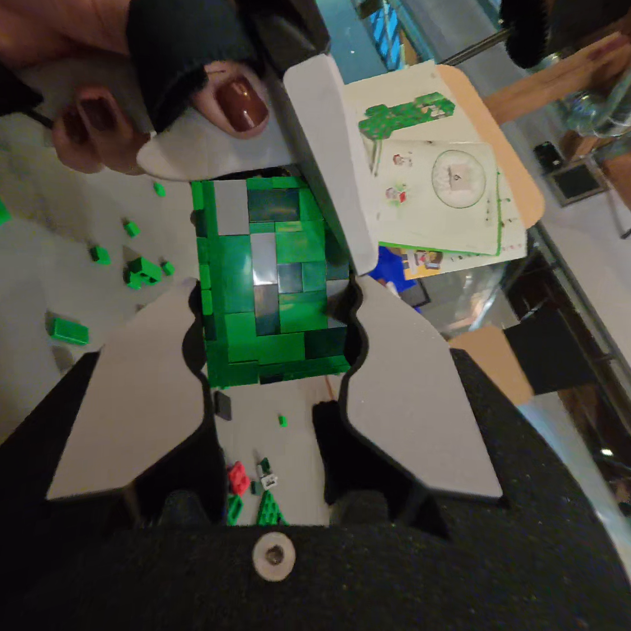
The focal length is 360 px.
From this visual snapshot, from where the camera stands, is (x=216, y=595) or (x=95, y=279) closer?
(x=216, y=595)

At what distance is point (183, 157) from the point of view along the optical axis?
0.323ft

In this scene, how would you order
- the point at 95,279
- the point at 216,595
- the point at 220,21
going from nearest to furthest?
the point at 216,595
the point at 220,21
the point at 95,279

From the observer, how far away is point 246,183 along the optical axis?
0.109 meters

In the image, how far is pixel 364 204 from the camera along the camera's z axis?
0.098m

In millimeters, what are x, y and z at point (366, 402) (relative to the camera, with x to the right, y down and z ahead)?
(10, 18, 79)

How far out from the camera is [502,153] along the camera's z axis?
575 mm

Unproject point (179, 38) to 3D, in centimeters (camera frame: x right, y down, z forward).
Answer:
(-3.4, -6.8, 8.3)

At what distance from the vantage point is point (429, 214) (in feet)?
1.693

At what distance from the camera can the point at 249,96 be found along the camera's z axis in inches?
3.65

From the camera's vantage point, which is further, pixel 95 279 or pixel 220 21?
pixel 95 279

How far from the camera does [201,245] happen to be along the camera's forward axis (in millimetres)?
108

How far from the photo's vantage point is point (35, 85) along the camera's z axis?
113 mm

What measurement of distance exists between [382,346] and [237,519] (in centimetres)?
17.8

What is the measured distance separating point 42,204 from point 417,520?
189 millimetres

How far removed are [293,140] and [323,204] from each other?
0.019 m

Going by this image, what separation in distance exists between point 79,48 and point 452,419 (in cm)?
15.7
